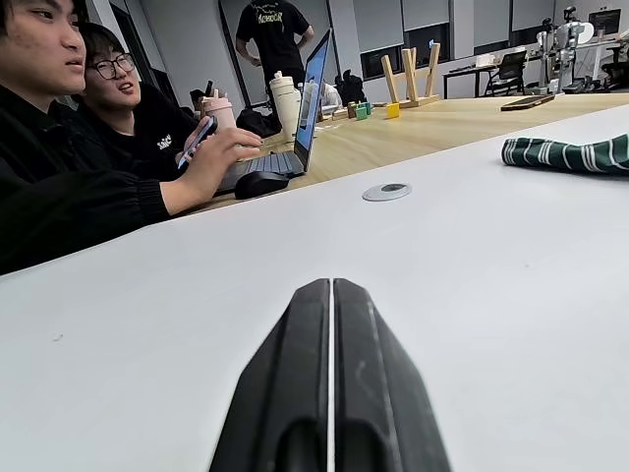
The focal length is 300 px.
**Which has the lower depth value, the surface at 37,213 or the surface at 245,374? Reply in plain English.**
Going with the surface at 245,374.

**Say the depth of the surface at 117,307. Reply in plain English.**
The camera is 25.2cm from the surface at 117,307.

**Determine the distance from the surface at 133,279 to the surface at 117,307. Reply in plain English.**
It's about 4.1cm.

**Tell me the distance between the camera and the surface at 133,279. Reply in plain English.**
Around 28.6cm.

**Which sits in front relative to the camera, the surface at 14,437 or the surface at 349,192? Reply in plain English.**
The surface at 14,437 is closer to the camera.

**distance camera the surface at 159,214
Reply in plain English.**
Looks like 43.7cm.

